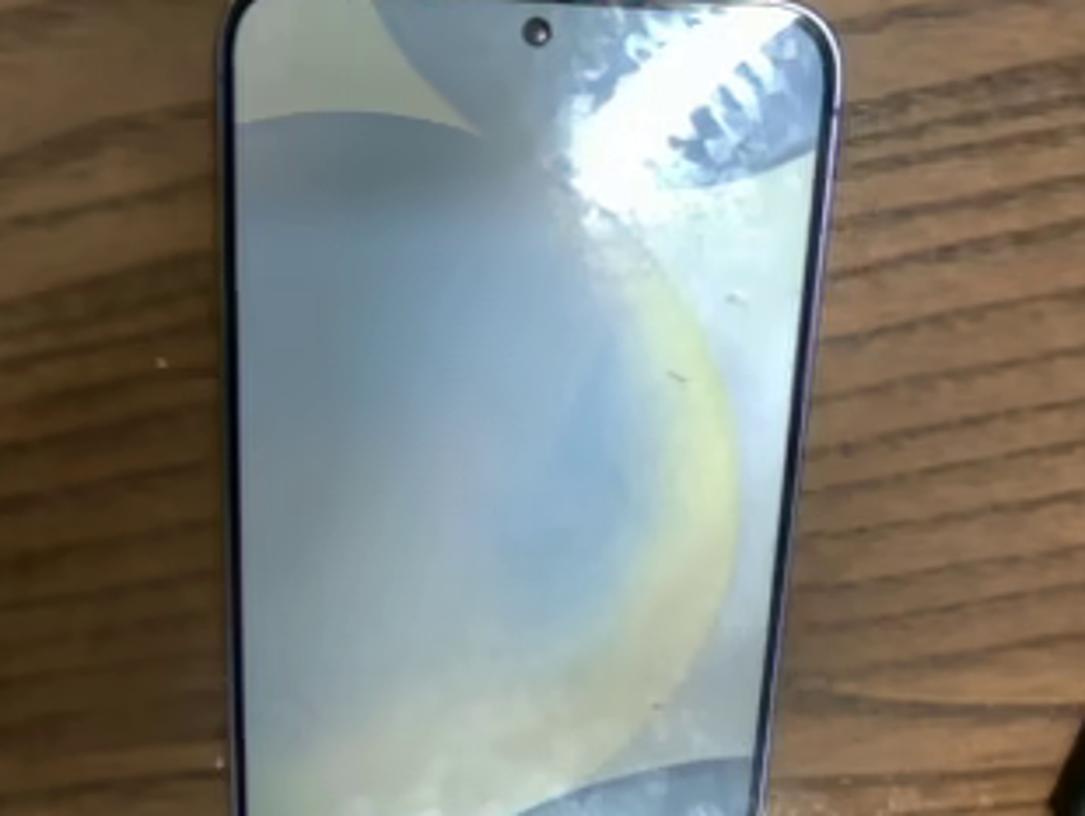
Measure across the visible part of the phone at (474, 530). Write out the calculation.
True size: about 7.4 cm
Edge pixels: (232, 530), (789, 530)
Apparent size = 789 - 232 = 557 px
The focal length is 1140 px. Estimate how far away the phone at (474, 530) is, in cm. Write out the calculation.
Depth = focal length * true size / apparent size = 1140 * 7.4 / 557 = 15.1 cm
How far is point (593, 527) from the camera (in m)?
0.15
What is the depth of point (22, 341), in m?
0.15
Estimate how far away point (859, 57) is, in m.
0.15
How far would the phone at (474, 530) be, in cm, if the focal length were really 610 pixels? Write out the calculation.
Depth = focal length * true size / apparent size = 610 * 7.4 / 557 = 8.1 cm
